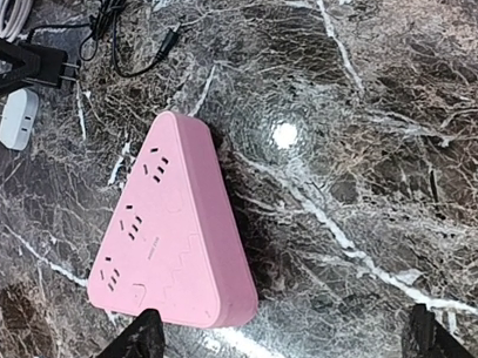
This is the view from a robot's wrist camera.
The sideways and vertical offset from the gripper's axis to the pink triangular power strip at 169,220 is 6.4 cm to the left and 5.4 cm down.
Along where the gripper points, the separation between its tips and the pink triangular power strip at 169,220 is 11.1 cm.
